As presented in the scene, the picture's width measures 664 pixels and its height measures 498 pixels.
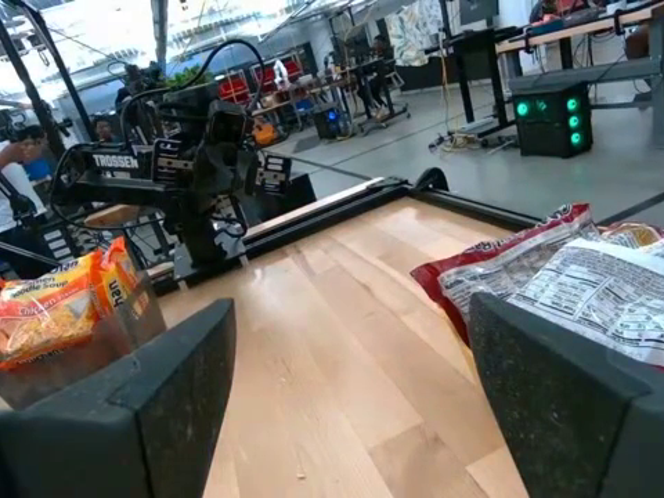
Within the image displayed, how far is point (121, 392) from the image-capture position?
61 millimetres

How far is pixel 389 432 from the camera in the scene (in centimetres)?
32.6

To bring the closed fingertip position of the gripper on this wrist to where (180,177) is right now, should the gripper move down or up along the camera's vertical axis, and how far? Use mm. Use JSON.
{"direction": "up", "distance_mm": 114}

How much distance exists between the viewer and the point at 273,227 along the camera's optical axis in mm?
816

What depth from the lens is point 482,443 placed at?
0.974 ft

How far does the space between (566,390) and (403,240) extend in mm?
564

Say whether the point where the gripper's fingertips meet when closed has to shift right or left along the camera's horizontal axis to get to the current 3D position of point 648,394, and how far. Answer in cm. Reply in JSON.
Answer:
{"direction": "right", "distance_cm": 4.1}

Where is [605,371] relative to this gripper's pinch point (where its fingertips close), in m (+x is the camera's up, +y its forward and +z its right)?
(-0.001, -0.036, 0.039)

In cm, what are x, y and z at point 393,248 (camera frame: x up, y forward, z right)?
(0.1, 61.9, 8.3)

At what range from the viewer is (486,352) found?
0.100m

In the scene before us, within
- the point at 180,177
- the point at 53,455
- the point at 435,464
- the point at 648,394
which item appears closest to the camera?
the point at 53,455

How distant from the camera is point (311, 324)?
19.52 inches

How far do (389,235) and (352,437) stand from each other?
0.376 metres

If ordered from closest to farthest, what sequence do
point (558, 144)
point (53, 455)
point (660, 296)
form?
point (53, 455), point (660, 296), point (558, 144)

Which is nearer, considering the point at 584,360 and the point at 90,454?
the point at 90,454

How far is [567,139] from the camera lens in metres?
3.173

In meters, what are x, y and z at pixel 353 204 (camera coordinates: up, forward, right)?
(0.082, 0.824, 0.037)

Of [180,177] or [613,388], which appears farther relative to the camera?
[180,177]

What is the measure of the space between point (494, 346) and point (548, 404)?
19mm

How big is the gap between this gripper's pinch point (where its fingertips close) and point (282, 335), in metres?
0.396

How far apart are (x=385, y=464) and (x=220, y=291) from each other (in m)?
0.413

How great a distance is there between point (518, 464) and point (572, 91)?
3537 mm

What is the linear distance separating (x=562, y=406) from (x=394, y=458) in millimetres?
256

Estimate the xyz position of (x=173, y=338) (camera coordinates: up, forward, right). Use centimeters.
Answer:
(-1.6, 8.1, -2.9)

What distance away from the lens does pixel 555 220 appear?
0.332 meters

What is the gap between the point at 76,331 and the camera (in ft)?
1.405

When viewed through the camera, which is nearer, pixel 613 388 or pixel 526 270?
pixel 613 388
